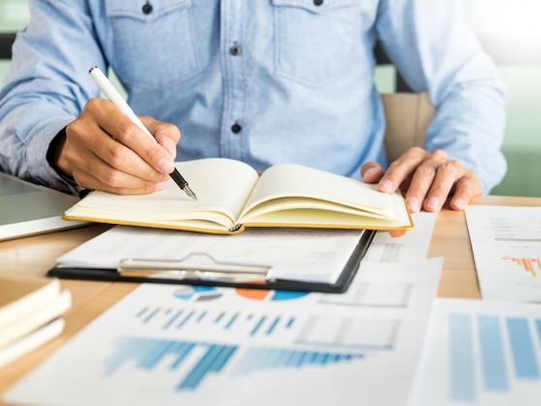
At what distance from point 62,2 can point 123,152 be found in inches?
25.9

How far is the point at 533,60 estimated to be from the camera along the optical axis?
2.18 metres

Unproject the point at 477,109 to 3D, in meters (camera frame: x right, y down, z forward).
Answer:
(0.40, -0.18, 1.38)

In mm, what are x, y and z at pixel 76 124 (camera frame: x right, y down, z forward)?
(-252, -102, 937)

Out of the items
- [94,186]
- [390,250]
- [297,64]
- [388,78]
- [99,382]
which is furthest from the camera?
[388,78]

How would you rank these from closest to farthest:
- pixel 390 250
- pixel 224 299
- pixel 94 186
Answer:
1. pixel 224 299
2. pixel 390 250
3. pixel 94 186

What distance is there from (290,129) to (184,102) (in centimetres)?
22

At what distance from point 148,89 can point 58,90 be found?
0.21 metres

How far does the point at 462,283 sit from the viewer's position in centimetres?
67

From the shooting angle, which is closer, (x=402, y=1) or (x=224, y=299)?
(x=224, y=299)

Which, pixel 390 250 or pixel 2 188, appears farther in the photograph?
pixel 2 188

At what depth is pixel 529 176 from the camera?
229 centimetres

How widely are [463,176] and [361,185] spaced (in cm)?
18

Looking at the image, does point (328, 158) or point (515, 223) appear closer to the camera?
point (515, 223)

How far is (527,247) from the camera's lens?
0.78 metres

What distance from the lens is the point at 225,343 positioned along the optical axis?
539mm

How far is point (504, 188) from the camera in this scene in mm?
2339

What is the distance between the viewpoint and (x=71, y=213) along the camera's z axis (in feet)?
2.76

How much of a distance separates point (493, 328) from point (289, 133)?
934 millimetres

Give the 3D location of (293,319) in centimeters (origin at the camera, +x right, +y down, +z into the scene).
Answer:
(2, 9, 58)

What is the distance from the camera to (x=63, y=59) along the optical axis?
137cm

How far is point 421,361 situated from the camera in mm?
502

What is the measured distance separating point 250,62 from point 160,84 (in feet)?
0.65
